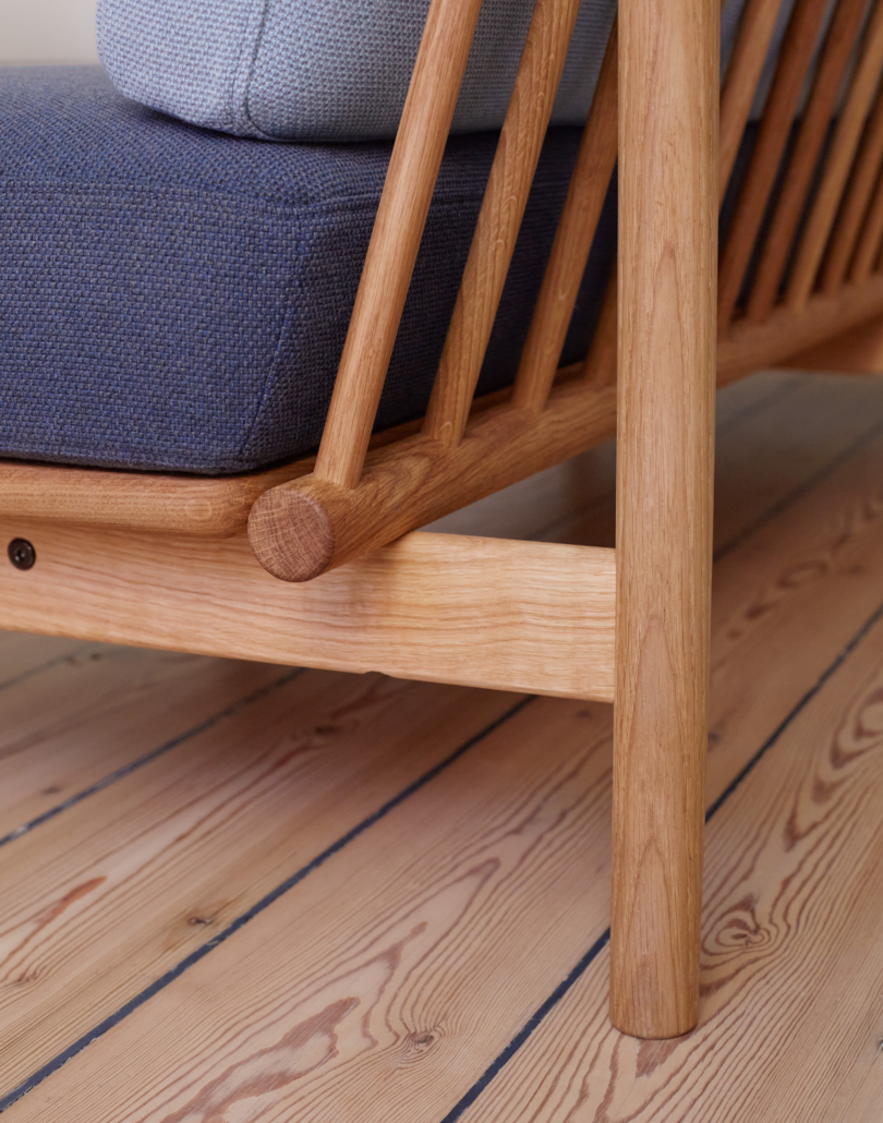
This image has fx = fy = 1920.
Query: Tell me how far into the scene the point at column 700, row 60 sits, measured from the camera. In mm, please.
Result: Depth: 875 mm.
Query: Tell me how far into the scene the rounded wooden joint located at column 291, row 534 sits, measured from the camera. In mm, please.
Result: Depth: 883 mm.
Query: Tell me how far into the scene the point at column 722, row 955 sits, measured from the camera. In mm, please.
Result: Depth: 1000 mm.
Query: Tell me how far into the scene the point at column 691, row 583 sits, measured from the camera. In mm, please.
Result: Depth: 902 mm.
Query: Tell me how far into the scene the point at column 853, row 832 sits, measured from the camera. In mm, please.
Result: Depth: 1121 mm.
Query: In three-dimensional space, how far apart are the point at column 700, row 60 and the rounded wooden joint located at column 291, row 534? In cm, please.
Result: Roughly 28.5 cm in a straight line.
